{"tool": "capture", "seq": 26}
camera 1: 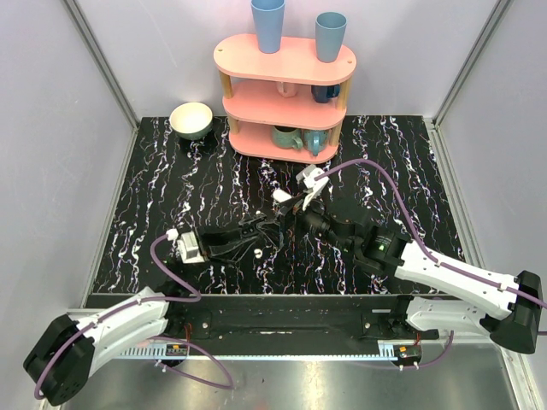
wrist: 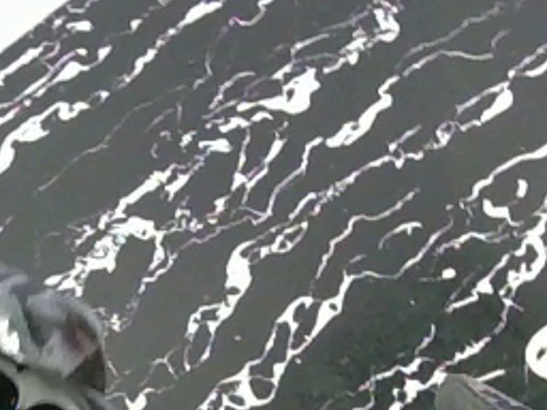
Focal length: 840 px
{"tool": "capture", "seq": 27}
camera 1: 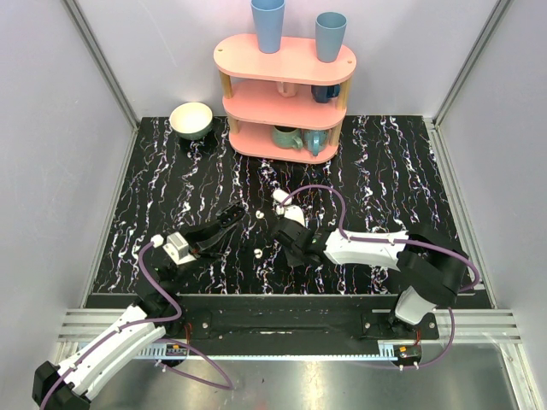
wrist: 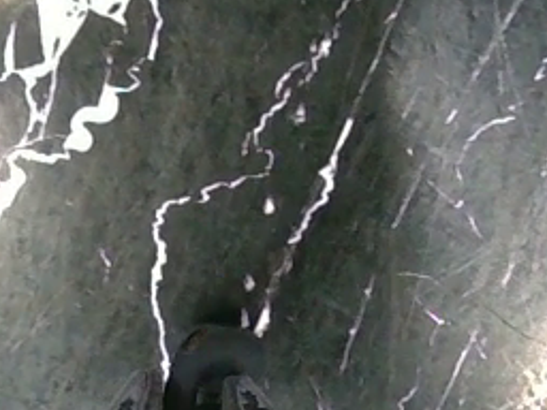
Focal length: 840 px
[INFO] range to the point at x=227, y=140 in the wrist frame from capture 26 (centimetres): 56.9
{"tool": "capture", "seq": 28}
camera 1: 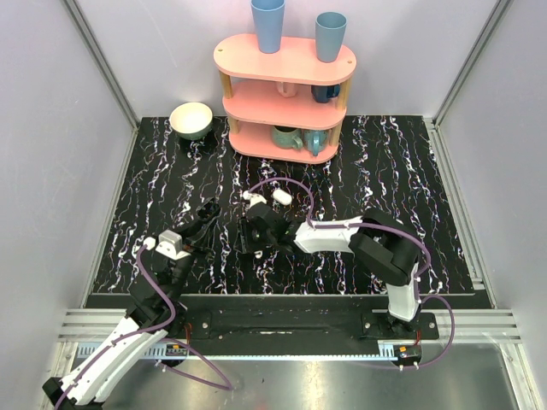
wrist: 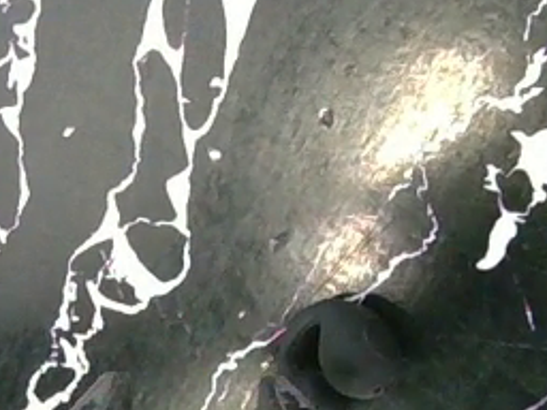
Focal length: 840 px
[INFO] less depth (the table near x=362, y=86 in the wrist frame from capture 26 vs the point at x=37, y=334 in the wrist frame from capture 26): point at x=37, y=334 in the wrist frame from capture 26
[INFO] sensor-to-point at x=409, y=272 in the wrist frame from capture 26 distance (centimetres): 47.8
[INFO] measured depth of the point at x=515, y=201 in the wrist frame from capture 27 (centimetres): 15.4
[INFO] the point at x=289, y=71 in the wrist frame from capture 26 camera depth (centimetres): 59.2
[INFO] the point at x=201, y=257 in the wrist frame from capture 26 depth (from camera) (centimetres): 51.7
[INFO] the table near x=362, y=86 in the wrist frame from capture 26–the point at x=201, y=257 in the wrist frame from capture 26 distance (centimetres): 15.8
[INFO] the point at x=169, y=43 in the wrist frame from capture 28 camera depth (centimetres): 18.0
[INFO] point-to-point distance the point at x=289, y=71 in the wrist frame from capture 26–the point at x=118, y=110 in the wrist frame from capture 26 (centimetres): 12.6
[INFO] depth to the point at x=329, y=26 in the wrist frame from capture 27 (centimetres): 14.7
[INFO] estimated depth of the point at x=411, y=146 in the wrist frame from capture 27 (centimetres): 15.2
